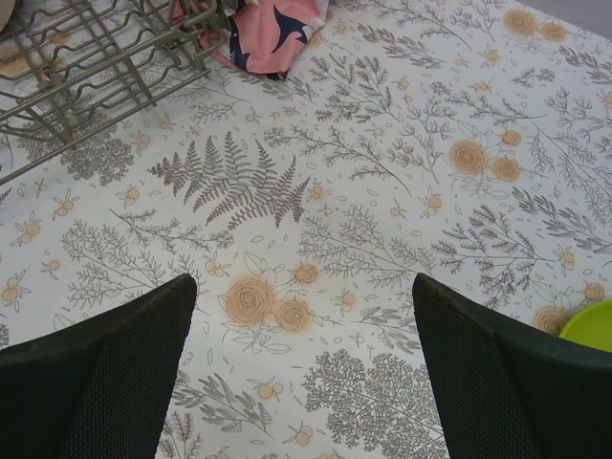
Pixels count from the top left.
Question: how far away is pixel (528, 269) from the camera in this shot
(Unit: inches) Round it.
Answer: around 14 in

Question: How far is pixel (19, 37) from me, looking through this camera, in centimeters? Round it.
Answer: around 40 cm

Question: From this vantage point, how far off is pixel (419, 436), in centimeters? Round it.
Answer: around 31 cm

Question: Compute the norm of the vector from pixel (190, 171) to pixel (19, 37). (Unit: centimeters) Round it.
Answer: around 25 cm

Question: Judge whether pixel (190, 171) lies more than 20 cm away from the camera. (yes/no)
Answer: yes

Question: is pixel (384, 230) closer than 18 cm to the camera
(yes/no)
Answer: no

